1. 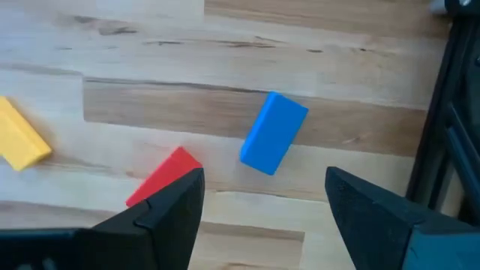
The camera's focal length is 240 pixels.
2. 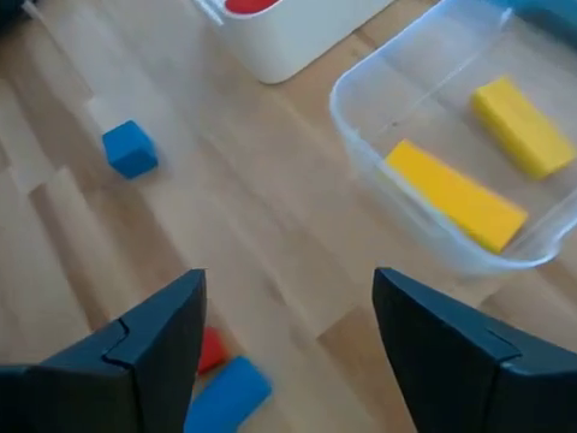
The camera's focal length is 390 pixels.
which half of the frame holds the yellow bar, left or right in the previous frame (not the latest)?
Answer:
left
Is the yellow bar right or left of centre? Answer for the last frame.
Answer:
right
